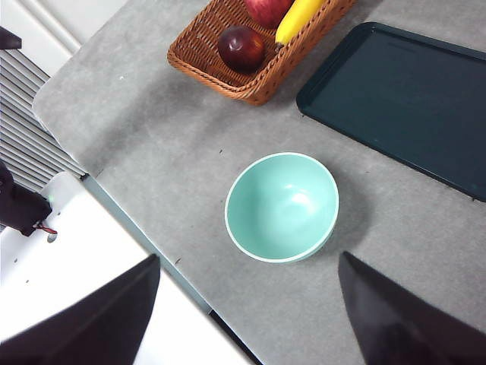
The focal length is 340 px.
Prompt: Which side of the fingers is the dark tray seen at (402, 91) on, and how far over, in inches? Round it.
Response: 7 inches to the right.

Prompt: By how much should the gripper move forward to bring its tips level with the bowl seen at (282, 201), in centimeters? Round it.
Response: 26 centimeters.

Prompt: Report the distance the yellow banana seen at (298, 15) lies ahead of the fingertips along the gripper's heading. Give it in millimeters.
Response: 406 millimeters.

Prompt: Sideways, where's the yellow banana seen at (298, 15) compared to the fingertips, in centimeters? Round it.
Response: 7 centimeters to the right.

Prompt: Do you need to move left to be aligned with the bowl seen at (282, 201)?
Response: No.

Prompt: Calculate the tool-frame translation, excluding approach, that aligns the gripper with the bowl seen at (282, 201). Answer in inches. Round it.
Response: 2 inches to the right and 4 inches down.

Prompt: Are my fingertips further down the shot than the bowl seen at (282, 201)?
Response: Yes.

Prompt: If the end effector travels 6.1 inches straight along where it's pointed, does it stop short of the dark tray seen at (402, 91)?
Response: Yes.

